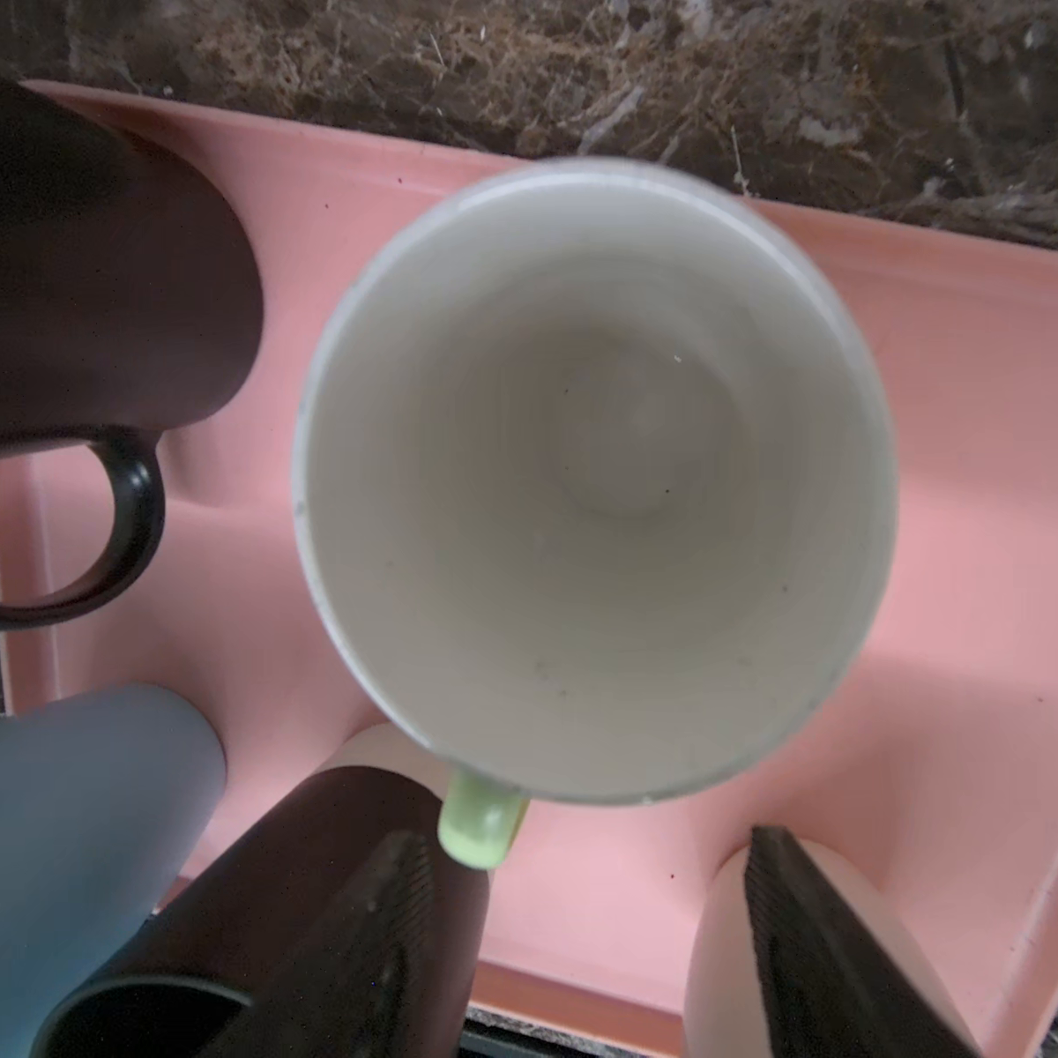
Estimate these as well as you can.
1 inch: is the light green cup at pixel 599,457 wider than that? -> Yes
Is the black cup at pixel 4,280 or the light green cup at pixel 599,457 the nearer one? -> The black cup
